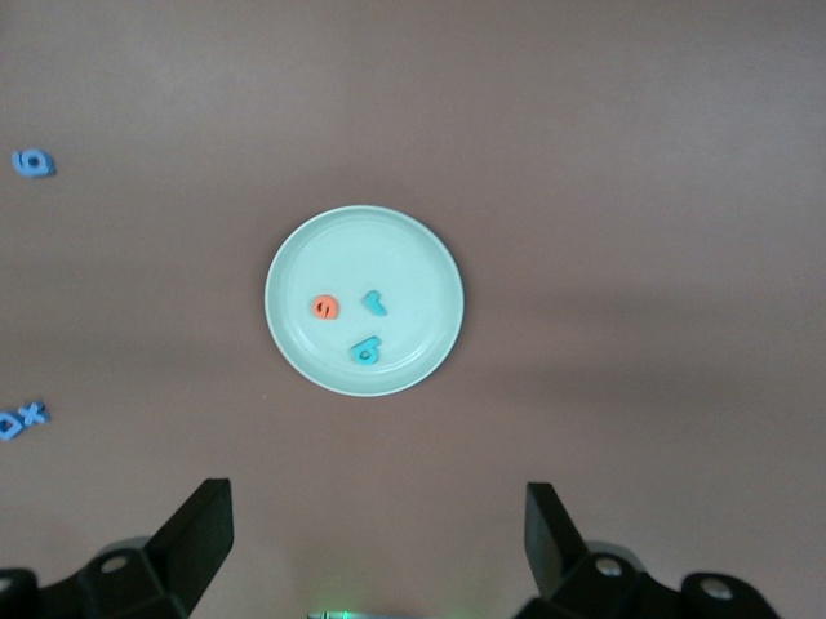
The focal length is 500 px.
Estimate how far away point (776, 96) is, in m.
0.466
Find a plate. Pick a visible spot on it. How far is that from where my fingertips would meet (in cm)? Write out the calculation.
Where the fingertips would meet: pixel (383, 493), depth ≈ 16.4 cm
Plate: pixel (365, 297), depth ≈ 51.6 cm
Ahead = object depth - fingertip depth = 51.6 - 16.4 = 35.2 cm
Right of the fingertips ≈ -4.1 cm
Down from the fingertips ≈ -7.5 cm
Straight-line distance = √(ahead² + right² + down²) = √(35.2² + (-4.1)² + (-7.5)²) = 36.2 cm
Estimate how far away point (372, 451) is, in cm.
57.3
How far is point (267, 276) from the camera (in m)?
0.520
